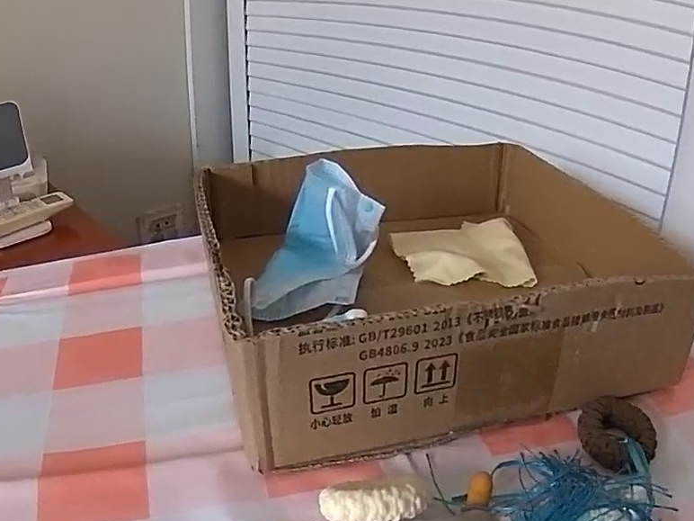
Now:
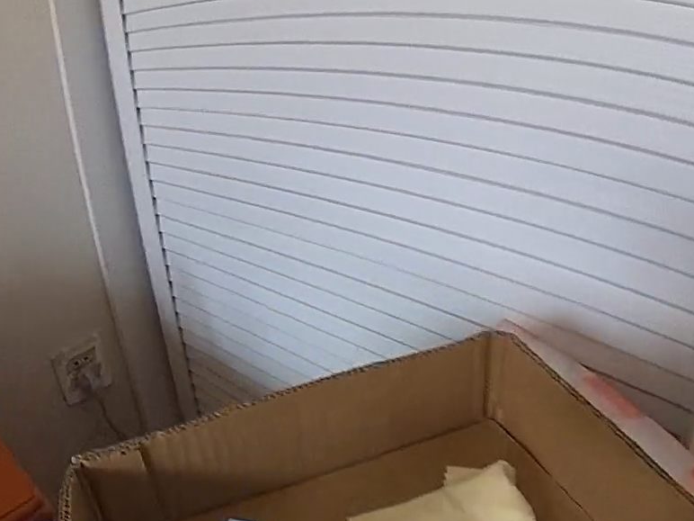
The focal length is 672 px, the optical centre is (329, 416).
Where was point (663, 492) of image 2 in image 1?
[603, 212]
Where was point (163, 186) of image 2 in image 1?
[257, 81]
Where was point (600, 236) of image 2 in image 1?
[590, 107]
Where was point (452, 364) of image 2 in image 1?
[471, 159]
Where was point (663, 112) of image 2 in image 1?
[635, 18]
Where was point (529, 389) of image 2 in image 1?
[523, 176]
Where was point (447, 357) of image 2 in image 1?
[467, 153]
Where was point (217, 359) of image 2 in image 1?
hidden
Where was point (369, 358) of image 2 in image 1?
hidden
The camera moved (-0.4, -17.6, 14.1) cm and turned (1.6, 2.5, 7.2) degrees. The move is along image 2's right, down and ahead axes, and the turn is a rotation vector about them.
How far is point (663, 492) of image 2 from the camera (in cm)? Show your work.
In image 1: (603, 212)
Lens distortion: too large to triangulate
Depth ≈ 27.1 cm
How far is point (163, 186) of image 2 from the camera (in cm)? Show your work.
In image 1: (257, 81)
Lens distortion: too large to triangulate
Depth ≈ 81.9 cm
